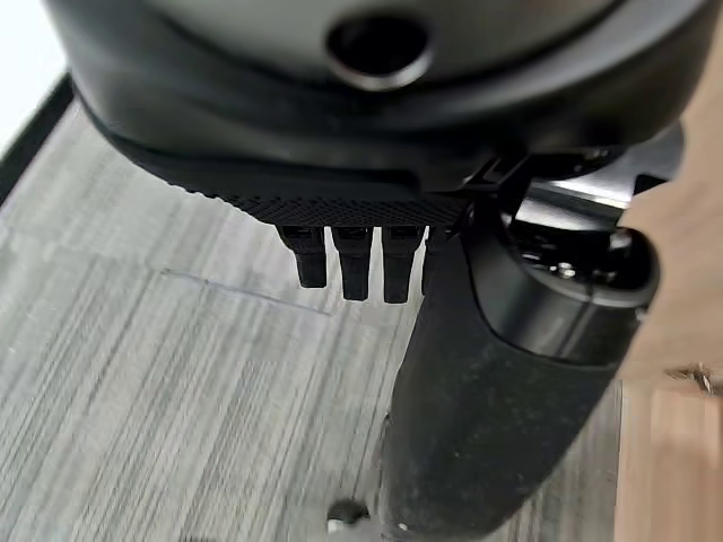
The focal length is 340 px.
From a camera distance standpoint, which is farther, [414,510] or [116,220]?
[116,220]

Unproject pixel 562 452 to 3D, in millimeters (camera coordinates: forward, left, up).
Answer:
(62, -33, -30)

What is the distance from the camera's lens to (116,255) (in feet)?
1.98

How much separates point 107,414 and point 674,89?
2.294 feet

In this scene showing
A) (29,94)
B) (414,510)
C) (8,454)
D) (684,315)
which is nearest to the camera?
(414,510)

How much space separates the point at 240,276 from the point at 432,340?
60.4 centimetres

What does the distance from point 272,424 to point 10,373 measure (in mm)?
423

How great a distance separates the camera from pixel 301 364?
0.57 m

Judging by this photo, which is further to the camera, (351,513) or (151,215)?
(151,215)

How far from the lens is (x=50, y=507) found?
481 mm

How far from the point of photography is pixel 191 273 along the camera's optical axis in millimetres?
606

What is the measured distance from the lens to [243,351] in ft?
1.86

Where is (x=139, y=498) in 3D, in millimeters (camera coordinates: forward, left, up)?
(495, 346, -311)

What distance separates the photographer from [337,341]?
0.58m

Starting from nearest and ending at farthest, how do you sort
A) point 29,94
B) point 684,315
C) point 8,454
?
point 684,315 → point 8,454 → point 29,94

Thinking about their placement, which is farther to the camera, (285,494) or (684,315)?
(285,494)

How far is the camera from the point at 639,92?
0.05 metres

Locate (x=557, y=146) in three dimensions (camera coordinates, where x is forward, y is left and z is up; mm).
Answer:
(55, -29, 22)

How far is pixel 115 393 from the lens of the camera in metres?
0.54

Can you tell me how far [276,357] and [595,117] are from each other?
57.4 centimetres

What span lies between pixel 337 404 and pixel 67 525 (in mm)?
413

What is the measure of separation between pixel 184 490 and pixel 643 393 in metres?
0.72

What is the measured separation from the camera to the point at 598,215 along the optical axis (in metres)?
0.06
